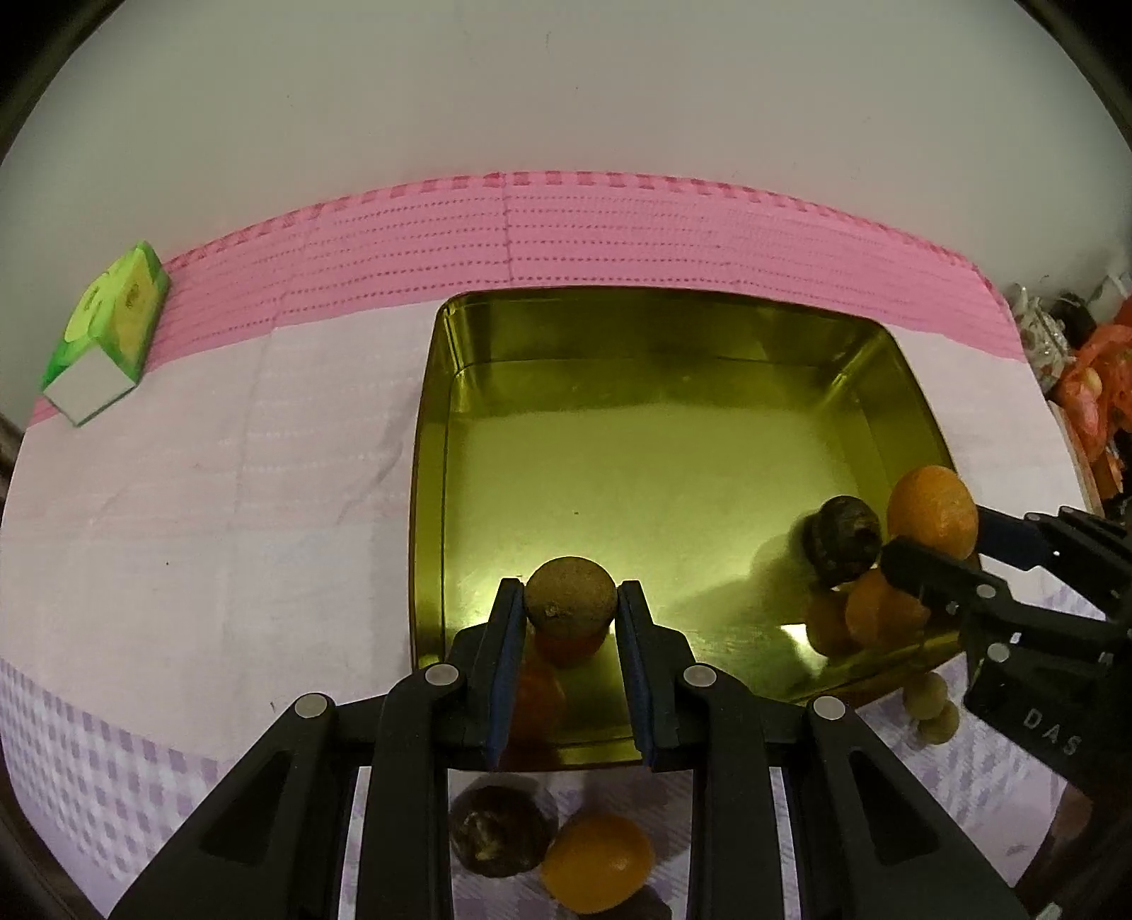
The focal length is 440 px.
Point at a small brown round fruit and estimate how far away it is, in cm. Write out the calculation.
Location: (570, 595)
Edges: (524, 598), (616, 598)
Apparent size = 616 - 524 = 92 px
Real size ≈ 2.4 cm
Depth = focal length · real size / apparent size = 440 · 2.4 / 92 = 11.5 cm
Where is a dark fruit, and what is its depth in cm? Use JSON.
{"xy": [499, 829], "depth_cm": 11.0}
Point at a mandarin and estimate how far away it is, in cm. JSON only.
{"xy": [932, 508], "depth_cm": 11.3}
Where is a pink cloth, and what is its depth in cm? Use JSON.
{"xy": [567, 234], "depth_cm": 26.5}
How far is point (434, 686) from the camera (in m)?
0.073
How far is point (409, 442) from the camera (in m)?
0.192
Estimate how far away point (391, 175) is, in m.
0.275
